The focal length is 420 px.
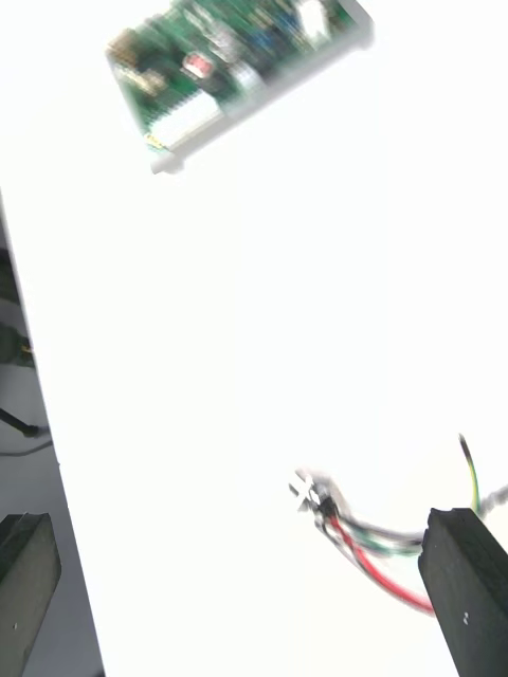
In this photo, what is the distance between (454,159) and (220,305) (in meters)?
0.273

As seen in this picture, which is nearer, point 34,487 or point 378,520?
point 378,520

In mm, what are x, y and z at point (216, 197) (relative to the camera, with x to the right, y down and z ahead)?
(-39, -161, 478)

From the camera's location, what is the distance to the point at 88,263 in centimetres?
51.3

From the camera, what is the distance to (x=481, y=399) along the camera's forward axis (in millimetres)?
344

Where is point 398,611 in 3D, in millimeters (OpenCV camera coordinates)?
(117, 217, 324)

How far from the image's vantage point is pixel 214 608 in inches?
14.46

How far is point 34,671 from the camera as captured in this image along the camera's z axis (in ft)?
4.080

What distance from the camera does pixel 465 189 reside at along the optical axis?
0.391m

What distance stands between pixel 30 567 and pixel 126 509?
360mm

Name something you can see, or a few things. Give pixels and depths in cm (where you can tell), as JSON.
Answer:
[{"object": "harness", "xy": [370, 540], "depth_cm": 34.3}, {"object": "board", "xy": [233, 69]}]

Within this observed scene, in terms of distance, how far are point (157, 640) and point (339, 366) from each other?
0.302m

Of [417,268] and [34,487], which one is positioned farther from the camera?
[34,487]

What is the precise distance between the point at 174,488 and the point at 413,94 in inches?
18.68

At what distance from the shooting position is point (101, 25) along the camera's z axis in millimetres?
615

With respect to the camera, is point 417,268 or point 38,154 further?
point 38,154

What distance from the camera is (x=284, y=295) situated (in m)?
0.422

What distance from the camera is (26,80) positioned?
0.638 meters
